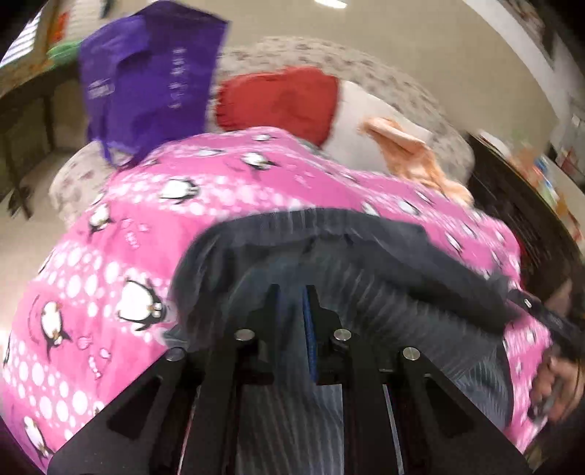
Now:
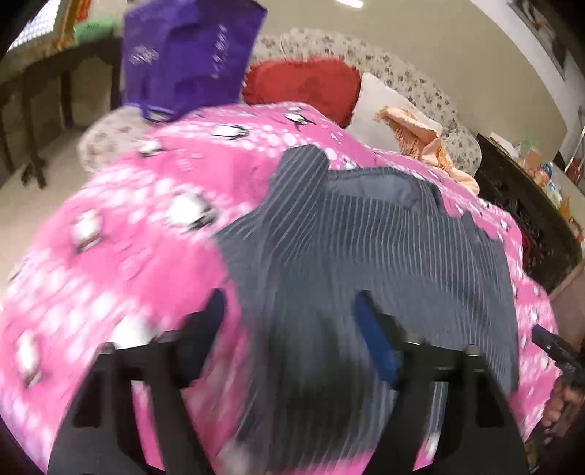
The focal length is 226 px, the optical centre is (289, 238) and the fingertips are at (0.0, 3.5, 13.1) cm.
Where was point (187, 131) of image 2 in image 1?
[134, 192]
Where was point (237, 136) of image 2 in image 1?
[186, 197]
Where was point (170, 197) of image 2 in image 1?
[120, 286]
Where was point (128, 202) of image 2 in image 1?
[82, 293]
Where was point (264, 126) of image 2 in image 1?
[218, 178]
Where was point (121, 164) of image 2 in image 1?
[73, 241]
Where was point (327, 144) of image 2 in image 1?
[291, 193]
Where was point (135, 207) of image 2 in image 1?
[89, 299]
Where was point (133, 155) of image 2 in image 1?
[85, 228]
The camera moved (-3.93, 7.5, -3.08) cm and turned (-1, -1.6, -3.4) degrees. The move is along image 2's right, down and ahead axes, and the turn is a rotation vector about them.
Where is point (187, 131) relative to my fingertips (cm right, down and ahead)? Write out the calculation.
Match in image 1: (134, 192)
Lens distortion: too large to triangulate
Depth ~ 26.3 cm
Right of the camera ~ -14.2 cm
Down from the camera ~ -14.8 cm
Offset = (right, down, depth) - fingertips = (-14.2, -14.8, 26.3) - (0.0, 3.5, 13.1) = (-14.2, -18.3, 13.2) cm
Would the fingertips close on that exact spot? no
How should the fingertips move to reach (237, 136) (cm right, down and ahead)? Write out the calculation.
Match in image 1: (186, 197)
Lens distortion: too large to triangulate
Depth ~ 26.8 cm
Right of the camera ~ -6.8 cm
Down from the camera ~ -13.4 cm
Offset = (right, down, depth) - fingertips = (-6.8, -13.4, 26.8) - (0.0, 3.5, 13.1) = (-6.8, -16.9, 13.7) cm
Would the fingertips close on that exact spot? no
